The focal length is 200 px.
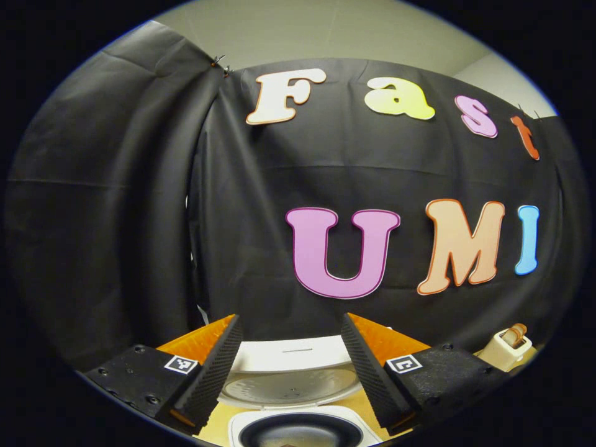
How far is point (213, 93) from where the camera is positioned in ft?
1.931

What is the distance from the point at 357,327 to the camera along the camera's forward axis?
112 mm

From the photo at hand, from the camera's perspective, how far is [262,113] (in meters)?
0.589

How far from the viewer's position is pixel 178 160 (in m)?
0.467

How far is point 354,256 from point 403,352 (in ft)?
1.424

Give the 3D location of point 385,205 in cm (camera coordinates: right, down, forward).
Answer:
(22.0, -5.1, 46.5)

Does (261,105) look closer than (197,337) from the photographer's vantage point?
No

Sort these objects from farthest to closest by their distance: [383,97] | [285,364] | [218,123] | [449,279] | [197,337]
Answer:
[218,123] → [383,97] → [449,279] → [285,364] → [197,337]

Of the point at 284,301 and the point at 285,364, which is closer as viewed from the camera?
the point at 285,364

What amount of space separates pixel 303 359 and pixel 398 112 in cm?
67.5

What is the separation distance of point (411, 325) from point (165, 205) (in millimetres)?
797

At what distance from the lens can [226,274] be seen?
0.535 m

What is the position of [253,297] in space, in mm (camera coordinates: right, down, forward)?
(-128, 244, 528)

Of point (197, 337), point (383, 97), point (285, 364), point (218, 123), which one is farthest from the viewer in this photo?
point (218, 123)

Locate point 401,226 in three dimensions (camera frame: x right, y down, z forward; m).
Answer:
(0.263, 0.009, 0.454)

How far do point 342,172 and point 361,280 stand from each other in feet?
1.062

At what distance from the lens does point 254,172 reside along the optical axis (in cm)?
56.5

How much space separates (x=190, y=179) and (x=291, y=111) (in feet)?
1.327

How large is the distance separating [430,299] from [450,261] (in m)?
0.134

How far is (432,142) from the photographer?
42.7 centimetres

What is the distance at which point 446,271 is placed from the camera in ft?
1.361

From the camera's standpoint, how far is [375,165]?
0.475 meters
